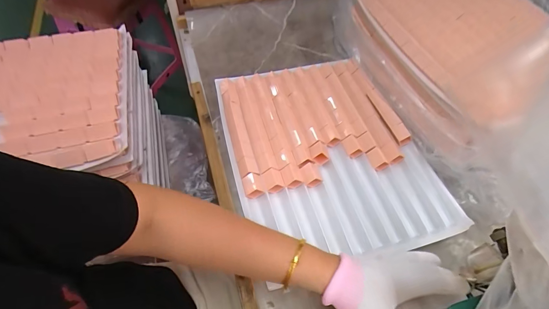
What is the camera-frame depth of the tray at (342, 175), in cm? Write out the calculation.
Edges: (216, 79), (472, 224)
True size parallel to the image plane ≈ 50.2 cm
Size in pixels = √((472 − 216)² + (224 − 79)²) = 294 px
Focal length ≈ 300 px
Distance = focal length × true size ÷ size in pixels = 300 × 50.2 ÷ 294 = 51.2 cm
